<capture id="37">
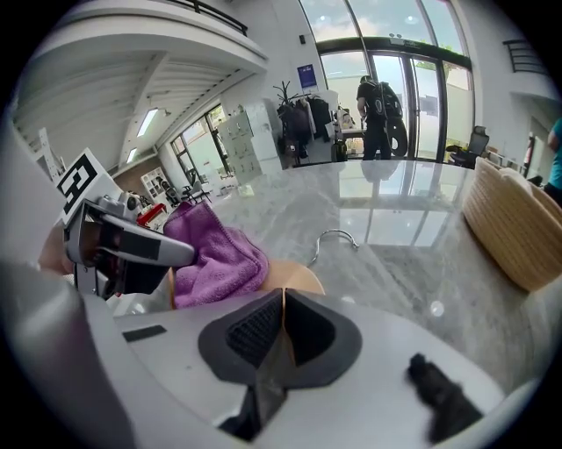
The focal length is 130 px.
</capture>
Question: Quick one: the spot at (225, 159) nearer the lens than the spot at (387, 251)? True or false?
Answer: False

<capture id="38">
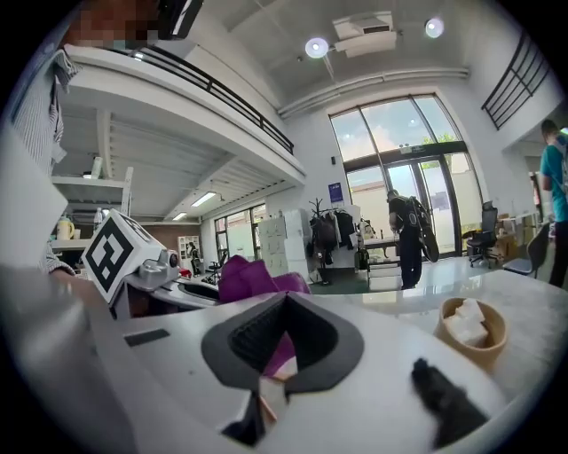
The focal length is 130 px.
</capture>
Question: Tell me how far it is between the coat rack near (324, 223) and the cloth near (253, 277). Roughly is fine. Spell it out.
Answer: Two hundred forty-six centimetres

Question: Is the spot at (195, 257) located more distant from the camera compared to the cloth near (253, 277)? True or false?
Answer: True

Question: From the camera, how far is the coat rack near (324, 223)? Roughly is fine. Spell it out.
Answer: Two hundred forty-eight centimetres

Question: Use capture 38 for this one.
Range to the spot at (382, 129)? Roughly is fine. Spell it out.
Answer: Two hundred sixty-seven centimetres

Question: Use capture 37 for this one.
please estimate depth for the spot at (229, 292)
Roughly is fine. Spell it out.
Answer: Eleven centimetres

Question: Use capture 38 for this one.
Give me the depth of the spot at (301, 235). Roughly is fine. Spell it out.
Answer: Three hundred six centimetres

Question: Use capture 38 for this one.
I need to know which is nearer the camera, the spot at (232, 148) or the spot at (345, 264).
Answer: The spot at (232, 148)

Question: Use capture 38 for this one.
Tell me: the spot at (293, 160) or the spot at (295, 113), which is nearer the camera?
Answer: The spot at (293, 160)

